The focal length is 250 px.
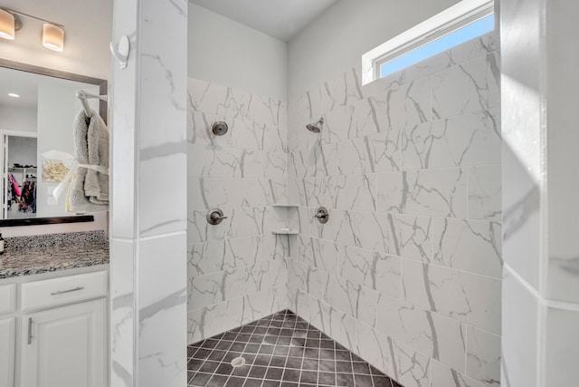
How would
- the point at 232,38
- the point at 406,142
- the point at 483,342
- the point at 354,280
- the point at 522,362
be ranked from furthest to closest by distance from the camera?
the point at 232,38, the point at 354,280, the point at 406,142, the point at 483,342, the point at 522,362

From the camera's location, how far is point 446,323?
1.32 m

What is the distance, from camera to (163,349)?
0.54 m

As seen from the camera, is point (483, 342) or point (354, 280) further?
point (354, 280)

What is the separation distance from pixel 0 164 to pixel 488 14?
2925 mm

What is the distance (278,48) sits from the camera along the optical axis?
2.48 metres

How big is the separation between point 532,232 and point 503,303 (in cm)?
12

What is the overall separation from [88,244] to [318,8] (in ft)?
8.37

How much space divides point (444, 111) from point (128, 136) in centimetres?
147

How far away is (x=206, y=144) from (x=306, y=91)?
1.04 meters

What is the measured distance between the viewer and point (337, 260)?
1.97 meters

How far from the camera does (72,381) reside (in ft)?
4.19

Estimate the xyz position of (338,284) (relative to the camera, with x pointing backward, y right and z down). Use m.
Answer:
(-1.96, 0.39, 0.72)

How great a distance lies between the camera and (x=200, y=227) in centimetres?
203

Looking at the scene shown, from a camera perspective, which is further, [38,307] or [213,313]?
[213,313]

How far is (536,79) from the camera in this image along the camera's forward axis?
206mm

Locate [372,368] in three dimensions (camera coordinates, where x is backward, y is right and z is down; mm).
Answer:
(-1686, 564, 1190)

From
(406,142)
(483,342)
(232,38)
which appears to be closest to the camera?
(483,342)

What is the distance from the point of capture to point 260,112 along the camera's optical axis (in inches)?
92.6

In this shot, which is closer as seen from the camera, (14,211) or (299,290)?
(14,211)

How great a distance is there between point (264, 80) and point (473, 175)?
6.32 feet

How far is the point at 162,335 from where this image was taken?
535 mm

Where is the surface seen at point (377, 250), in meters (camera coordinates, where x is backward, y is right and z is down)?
(-1.67, 0.60, 0.38)
